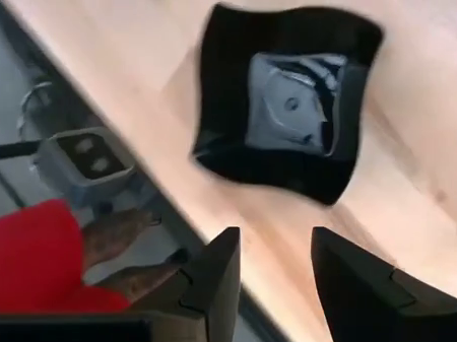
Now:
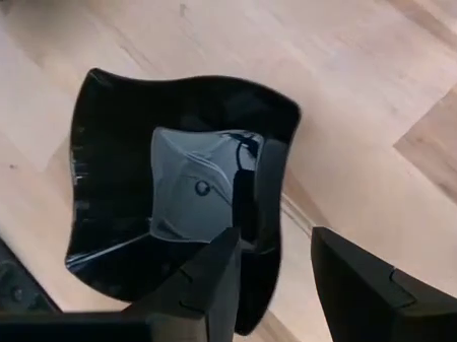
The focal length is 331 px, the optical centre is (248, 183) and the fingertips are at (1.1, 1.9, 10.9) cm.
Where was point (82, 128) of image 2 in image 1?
[208, 51]
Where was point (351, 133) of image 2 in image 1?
[424, 54]
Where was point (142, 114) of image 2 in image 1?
[248, 40]
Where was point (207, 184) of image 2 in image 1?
[296, 101]
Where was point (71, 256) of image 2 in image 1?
[196, 150]
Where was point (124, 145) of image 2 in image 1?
[231, 66]
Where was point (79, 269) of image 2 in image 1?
[203, 158]
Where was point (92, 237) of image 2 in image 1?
[209, 139]
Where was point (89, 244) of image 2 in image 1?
[208, 143]
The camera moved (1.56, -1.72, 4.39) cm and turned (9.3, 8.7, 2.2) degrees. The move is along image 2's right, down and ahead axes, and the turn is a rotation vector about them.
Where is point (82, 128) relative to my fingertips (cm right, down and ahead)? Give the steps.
Same point in image 1: (208, 51)
Lens distortion: small
Corrected for the turn = (208, 51) rotated by (-9.3, -8.7, -2.2) degrees = (155, 110)
Parallax in x = 155 - 82 = 73 px
Pixels from centre = 155 - 248 = -93 px
Depth = (focal length * move right - pixels from centre * move ahead) / parallax = (331 * 1.56 - (-93) * 4.39) / 73 = (516.36 - (-408.27)) / 73 = 924.63 / 73 = 12.7 cm
Right of the camera = (x - centre x) * depth / focal length = (82 - 248) * 12.7 / 331 = -6.4 cm
Down from the camera = (y - centre y) * depth / focal length = (128 - 183) * 12.7 / 331 = -2.1 cm
From the fingertips = (right, down, depth) - fingertips = (-6.4, -2.1, 12.7) - (1.1, 1.9, 10.9) = (-7.5, -4.0, 1.8) cm
If I closed now, would that point be between the fingertips? no
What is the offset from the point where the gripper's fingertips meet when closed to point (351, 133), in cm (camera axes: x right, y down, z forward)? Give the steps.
Same point in image 1: (424, 54)
Lens distortion: small
Corrected for the turn = (424, 54) rotated by (-9.3, -8.7, -2.2) degrees = (354, 114)
Parallax in y = 114 - 133 = -19 px
Pixels from centre = 114 - 183 = -69 px
Depth = (focal length * move down - pixels from centre * move ahead) / parallax = (331 * (-1.72) - (-69) * 4.39) / (-19) = (-569.32 - (-302.91)) / (-19) = -266.41 / (-19) = 14.0 cm
Right of the camera = (x - centre x) * depth / focal length = (351 - 248) * 14.0 / 331 = 4.4 cm
Down from the camera = (y - centre y) * depth / focal length = (133 - 183) * 14.0 / 331 = -2.1 cm
From the fingertips = (right, down, depth) - fingertips = (4.4, -2.1, 14.0) - (1.1, 1.9, 10.9) = (3.3, -4.0, 3.1) cm
If I closed now, would that point be between the fingertips? no
